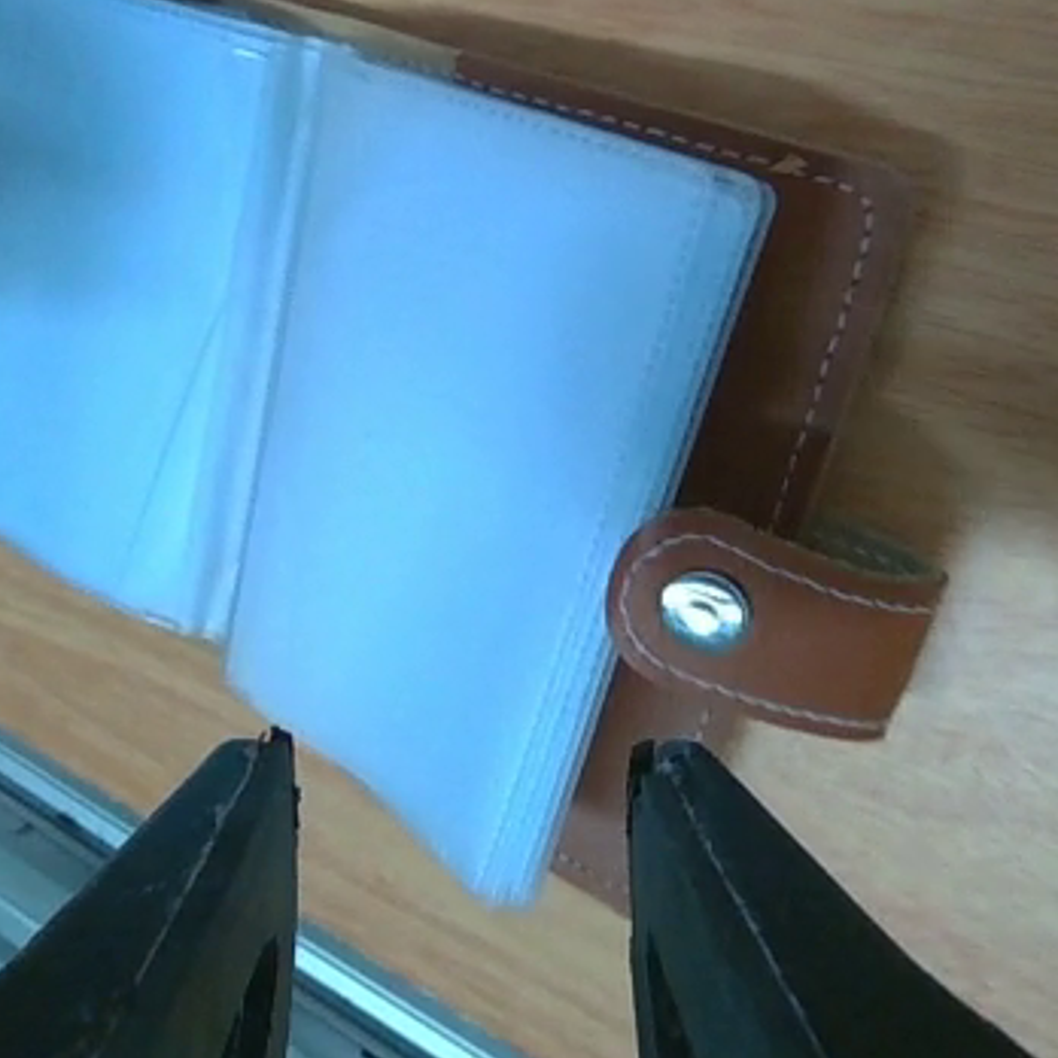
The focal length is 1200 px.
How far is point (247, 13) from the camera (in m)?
0.167
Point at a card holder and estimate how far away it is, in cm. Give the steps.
Position in the image: (335, 326)
Opposite edges: (300, 735), (498, 64)
Size in the image = sqrt((498 - 300)^2 + (735 - 64)^2) = 700 px
True size ≈ 9.6 cm
Depth = focal length * true size / size in the image = 1200 * 9.6 / 700 = 16.5 cm
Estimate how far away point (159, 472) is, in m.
0.182
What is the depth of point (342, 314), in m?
0.156
